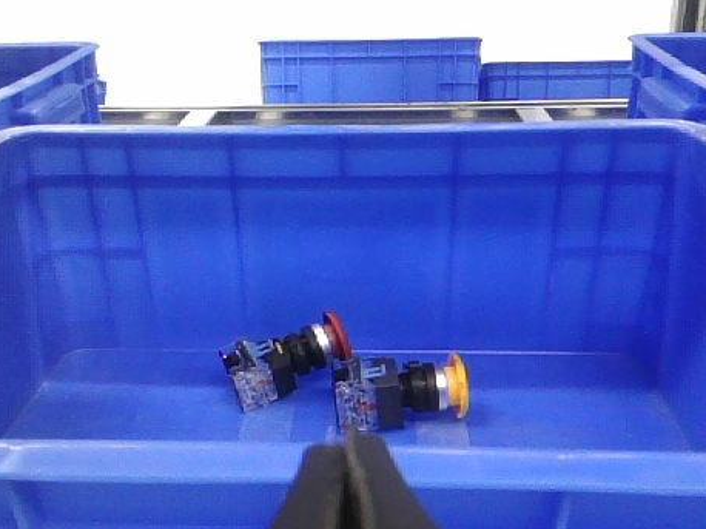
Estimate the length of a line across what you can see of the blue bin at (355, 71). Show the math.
Actual size ≈ 41.9 cm
Opposite edges: (263, 73), (479, 69)
Apparent size = √((479 − 263)² + (73 − 69)²) = 216 px
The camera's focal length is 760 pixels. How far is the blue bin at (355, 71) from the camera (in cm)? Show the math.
Distance = focal length × actual size / apparent size = 760 × 41.9 / 216 = 147.4 cm
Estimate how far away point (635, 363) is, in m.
0.508
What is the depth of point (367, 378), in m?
0.450
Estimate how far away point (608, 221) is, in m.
0.480
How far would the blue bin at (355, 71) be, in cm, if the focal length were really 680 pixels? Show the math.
Distance = focal length × actual size / apparent size = 680 × 41.9 / 216 = 131.9 cm
